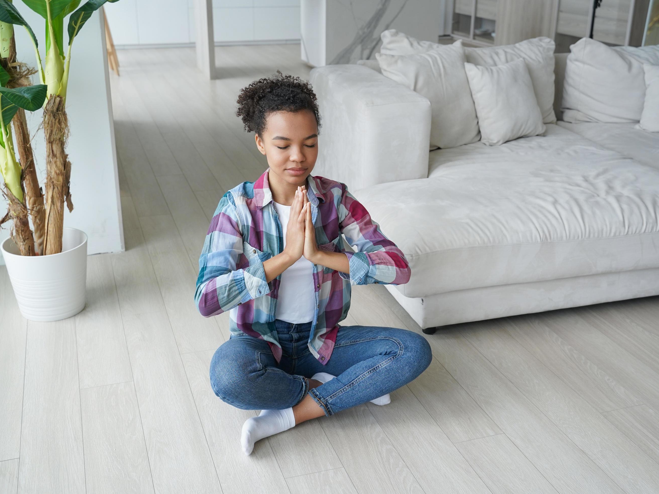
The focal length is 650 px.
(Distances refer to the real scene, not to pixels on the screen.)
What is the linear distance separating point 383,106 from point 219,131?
2.29 meters

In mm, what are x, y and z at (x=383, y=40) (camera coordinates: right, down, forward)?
(244, -937, 2928)

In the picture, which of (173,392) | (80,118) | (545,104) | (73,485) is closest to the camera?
(73,485)

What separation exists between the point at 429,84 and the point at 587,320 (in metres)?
1.13

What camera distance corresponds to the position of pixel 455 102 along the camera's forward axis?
269cm

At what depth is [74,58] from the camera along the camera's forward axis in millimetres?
2338

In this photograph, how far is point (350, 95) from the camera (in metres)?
2.48

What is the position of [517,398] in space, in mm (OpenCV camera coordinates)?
(520, 419, 1773)

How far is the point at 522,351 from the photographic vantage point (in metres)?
2.00

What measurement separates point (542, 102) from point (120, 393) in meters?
2.22

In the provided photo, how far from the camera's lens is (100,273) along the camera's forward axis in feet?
8.06

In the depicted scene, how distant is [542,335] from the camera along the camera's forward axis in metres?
2.09

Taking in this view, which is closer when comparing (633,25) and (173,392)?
(173,392)

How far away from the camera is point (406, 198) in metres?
2.16

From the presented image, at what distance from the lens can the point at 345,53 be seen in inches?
243

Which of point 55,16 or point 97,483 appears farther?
point 55,16

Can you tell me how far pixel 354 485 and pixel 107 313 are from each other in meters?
1.13

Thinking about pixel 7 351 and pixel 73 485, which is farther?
pixel 7 351

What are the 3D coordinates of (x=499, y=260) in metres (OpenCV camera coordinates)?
(0.52, 0.04, 1.98)

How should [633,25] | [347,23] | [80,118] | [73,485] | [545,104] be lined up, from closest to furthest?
[73,485] < [80,118] < [545,104] < [633,25] < [347,23]

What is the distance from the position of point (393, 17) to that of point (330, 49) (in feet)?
2.28

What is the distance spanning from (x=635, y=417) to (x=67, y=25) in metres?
2.03

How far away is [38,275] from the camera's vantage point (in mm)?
2039
